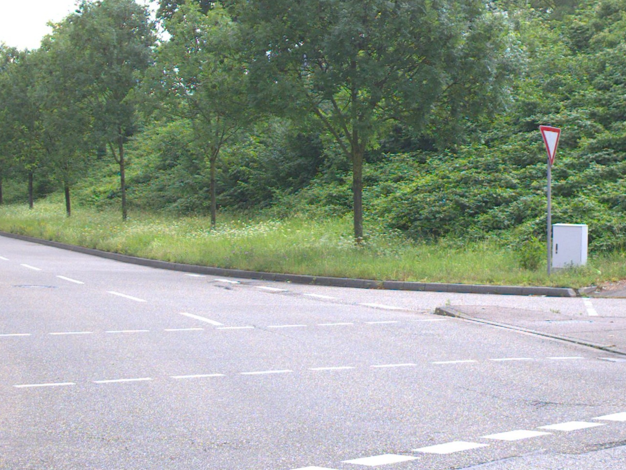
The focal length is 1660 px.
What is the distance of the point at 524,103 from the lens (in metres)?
47.0

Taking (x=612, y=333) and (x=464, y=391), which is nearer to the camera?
(x=464, y=391)

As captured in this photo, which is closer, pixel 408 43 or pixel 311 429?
pixel 311 429

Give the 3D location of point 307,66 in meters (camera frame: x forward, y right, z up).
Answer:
(38.73, -0.13, 3.88)

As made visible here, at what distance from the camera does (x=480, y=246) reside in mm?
36339

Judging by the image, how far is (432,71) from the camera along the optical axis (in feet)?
123

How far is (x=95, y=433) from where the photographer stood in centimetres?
1096

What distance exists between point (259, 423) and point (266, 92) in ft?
93.5

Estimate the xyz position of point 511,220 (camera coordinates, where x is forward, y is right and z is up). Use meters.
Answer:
(37.77, 4.52, 0.31)

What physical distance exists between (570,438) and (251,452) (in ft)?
7.09

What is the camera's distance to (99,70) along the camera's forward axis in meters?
66.0

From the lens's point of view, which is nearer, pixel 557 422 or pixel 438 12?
pixel 557 422

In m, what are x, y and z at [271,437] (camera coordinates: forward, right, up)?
(10.89, -0.27, -1.31)

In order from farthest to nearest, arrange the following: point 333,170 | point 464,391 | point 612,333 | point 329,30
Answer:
point 333,170 > point 329,30 > point 612,333 > point 464,391

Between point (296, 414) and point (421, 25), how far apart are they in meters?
25.5

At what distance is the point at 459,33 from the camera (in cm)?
3676

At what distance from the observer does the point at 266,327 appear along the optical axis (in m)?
20.0

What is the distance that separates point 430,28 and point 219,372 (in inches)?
899

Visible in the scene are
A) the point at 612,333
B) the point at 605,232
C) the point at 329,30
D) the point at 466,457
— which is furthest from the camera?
the point at 329,30

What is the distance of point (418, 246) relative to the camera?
124 feet

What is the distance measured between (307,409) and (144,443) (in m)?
2.04

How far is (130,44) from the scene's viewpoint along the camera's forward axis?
66.5 m

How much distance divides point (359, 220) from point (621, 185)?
10007 millimetres
